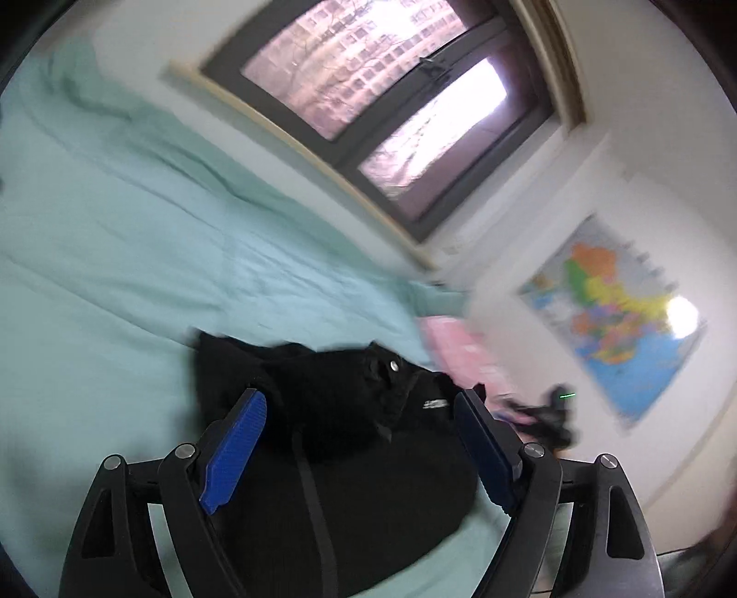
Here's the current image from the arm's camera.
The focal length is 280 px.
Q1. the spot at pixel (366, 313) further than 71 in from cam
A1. Nope.

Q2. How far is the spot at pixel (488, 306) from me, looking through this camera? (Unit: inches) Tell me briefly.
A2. About 52.0 in.

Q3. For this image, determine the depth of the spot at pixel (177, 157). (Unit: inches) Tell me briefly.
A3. 19.2 in, roughly.

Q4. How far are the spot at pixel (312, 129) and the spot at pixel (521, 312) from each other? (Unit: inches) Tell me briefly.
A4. Best guess: 46.3 in.

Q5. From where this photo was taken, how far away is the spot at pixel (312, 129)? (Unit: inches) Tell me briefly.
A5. Estimated at 31.3 in.

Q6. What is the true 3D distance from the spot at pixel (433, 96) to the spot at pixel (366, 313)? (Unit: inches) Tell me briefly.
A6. Roughly 34.1 in in a straight line.

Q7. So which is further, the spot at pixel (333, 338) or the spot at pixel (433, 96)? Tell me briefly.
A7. The spot at pixel (433, 96), I'd say.

